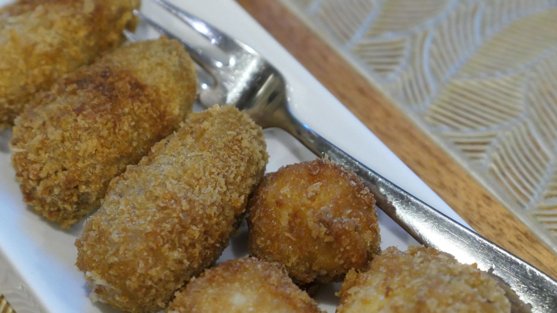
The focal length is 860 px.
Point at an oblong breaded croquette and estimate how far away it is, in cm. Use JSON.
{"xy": [171, 211], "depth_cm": 22.5}
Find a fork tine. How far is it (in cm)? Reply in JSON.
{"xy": [200, 25], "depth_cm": 28.7}
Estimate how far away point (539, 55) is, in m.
0.310
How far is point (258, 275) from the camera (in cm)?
21.9
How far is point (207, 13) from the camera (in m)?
0.297
